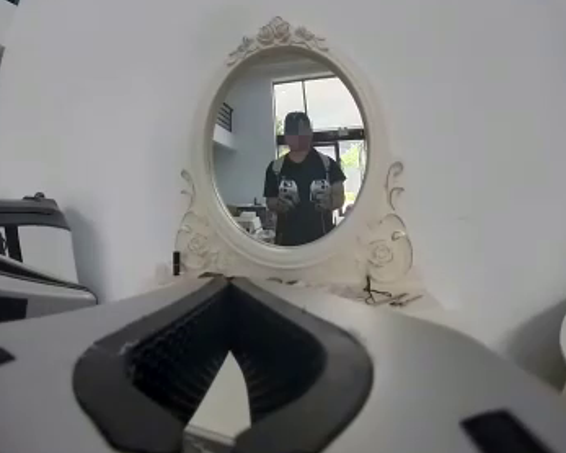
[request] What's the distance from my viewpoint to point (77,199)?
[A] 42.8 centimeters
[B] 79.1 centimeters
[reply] [B] 79.1 centimeters
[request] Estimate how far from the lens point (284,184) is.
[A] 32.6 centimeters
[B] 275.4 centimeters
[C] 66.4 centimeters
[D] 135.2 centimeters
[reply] [C] 66.4 centimeters
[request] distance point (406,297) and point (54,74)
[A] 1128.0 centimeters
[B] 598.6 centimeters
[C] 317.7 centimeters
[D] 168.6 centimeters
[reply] [D] 168.6 centimeters
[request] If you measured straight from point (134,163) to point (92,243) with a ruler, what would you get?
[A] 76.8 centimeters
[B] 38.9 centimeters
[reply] [B] 38.9 centimeters
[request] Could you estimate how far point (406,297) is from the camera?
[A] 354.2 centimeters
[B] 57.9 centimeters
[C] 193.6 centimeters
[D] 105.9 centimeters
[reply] [B] 57.9 centimeters
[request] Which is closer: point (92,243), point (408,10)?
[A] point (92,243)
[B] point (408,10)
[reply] [B] point (408,10)
